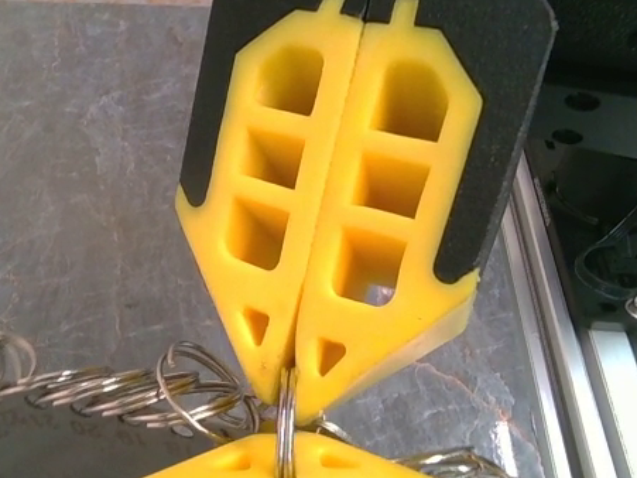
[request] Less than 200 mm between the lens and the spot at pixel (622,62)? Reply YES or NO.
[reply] YES.
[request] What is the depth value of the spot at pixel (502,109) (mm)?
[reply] Approximately 77 mm.
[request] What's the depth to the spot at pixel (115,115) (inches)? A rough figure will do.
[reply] Approximately 17 in.
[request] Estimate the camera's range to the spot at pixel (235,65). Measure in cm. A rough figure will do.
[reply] Approximately 9 cm.
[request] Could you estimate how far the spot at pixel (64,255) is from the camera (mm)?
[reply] Approximately 351 mm.
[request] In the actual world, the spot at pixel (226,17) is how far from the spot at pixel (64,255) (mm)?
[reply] Approximately 303 mm.
